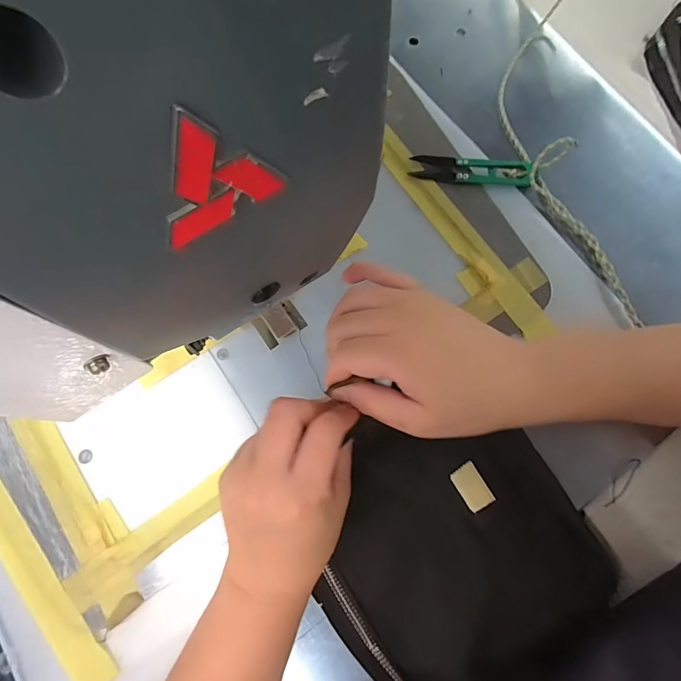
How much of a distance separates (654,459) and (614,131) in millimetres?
278

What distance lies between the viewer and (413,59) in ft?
1.236

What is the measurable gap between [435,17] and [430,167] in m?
0.169

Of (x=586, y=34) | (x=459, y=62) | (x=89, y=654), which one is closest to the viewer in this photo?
(x=89, y=654)

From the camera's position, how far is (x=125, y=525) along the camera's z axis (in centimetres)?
27.6

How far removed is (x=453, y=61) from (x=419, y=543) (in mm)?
415

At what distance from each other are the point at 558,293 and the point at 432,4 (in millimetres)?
306

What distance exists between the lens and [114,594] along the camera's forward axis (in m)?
0.259

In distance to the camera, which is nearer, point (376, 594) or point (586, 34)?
point (376, 594)

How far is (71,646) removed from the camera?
25.2cm

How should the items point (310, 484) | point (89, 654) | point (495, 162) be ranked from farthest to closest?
point (495, 162), point (89, 654), point (310, 484)

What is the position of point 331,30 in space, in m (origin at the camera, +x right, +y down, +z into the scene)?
(-0.002, -0.068, 0.089)

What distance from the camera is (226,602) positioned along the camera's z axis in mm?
229

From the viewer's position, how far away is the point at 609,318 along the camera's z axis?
1.031 ft

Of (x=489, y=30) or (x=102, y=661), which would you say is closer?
(x=102, y=661)

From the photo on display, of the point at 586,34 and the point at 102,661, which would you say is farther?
the point at 586,34

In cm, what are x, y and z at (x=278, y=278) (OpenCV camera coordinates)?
(-2.6, -2.6, 17.3)

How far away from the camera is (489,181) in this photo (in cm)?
34.3

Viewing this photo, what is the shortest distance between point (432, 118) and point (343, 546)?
13.87 inches

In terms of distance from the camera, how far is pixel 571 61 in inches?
14.58

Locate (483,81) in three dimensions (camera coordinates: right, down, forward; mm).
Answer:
(132, -240, 376)

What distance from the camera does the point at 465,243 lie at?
33.2cm

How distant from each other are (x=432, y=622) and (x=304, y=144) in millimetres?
287
